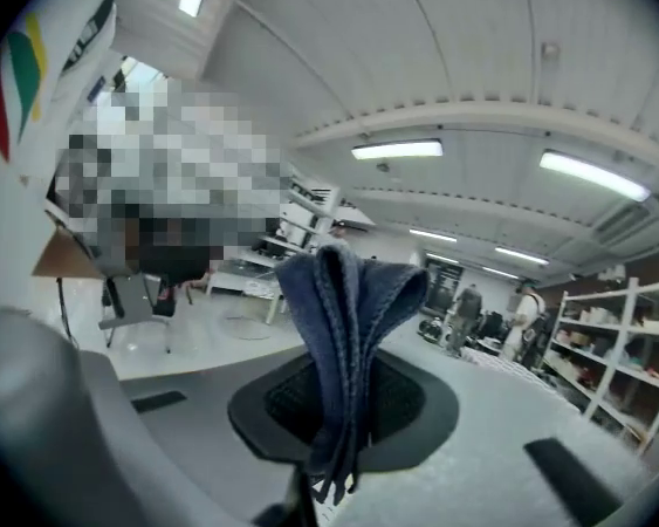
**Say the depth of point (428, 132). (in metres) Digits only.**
1.59

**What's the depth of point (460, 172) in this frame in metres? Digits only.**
1.96

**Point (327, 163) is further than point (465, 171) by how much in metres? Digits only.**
1.46

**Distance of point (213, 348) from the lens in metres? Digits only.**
1.38

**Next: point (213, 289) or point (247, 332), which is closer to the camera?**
point (247, 332)

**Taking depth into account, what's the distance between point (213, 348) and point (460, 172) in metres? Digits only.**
3.64

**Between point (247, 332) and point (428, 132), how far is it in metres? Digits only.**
3.15

